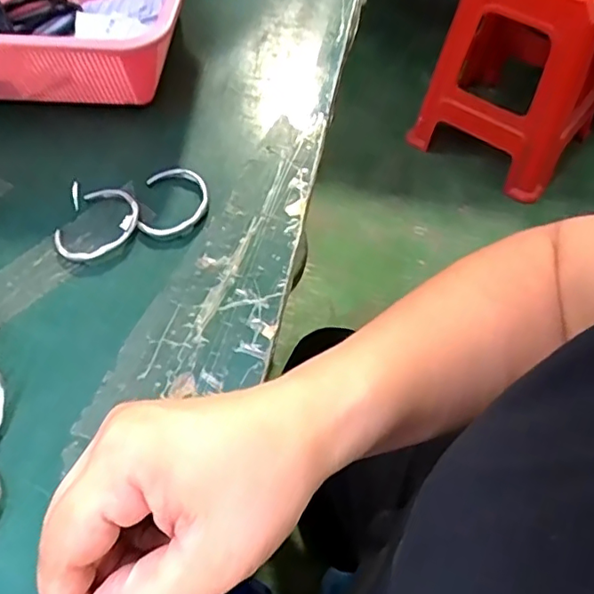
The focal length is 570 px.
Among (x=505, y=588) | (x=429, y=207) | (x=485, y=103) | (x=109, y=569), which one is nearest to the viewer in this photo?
(x=505, y=588)

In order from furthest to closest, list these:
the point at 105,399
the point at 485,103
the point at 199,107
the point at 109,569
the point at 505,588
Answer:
the point at 485,103, the point at 199,107, the point at 105,399, the point at 109,569, the point at 505,588

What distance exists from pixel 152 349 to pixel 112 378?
31 mm

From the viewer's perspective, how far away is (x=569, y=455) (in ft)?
0.595

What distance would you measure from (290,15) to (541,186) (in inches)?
41.20

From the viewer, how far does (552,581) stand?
0.528 feet

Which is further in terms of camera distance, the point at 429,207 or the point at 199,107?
the point at 429,207

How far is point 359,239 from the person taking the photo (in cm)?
130.6

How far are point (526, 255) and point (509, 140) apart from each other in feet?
3.671

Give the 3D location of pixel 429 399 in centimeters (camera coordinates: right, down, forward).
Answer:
(5.6, 4.3, 24.1)

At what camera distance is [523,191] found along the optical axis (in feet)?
4.657

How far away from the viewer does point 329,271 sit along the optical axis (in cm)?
126.1

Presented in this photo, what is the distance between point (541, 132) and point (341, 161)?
0.468 metres

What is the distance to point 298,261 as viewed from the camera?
4.152 ft

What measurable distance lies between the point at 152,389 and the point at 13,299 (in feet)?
0.410

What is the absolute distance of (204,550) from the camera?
0.180 meters

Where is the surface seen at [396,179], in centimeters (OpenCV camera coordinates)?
(25.4, -30.2, 146.0)

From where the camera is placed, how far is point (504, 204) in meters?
1.384

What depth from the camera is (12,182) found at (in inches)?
18.17

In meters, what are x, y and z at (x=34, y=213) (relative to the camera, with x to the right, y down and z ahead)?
(-0.204, -0.065, 0.442)

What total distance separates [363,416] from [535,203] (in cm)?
136.6

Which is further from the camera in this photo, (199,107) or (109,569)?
(199,107)

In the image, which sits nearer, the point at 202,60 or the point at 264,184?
the point at 264,184
